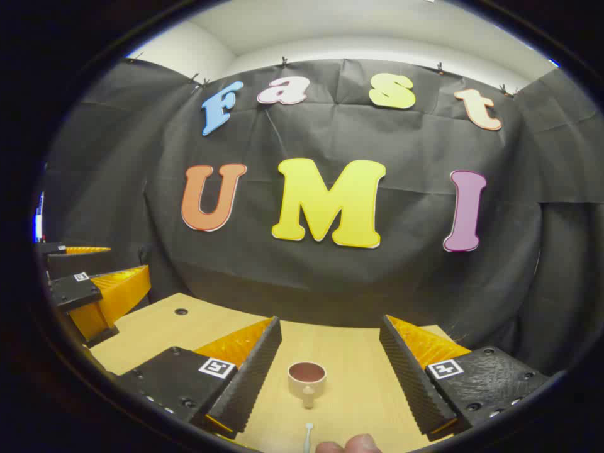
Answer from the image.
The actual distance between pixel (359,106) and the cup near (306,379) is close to 101.9 cm.
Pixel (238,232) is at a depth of 69.6 cm.
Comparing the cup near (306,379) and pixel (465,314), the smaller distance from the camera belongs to the cup near (306,379).
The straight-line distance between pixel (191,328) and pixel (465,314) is 100.4 cm.
